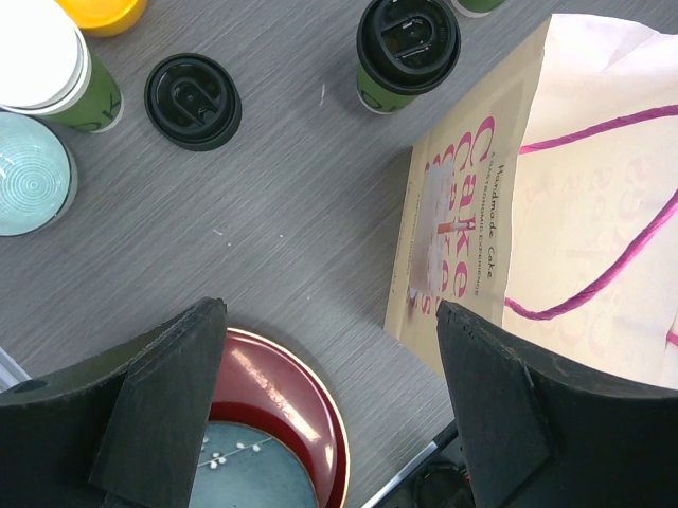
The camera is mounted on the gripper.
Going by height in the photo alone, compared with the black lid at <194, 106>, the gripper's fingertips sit lower.
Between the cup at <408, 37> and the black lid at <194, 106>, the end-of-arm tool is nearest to the cup.
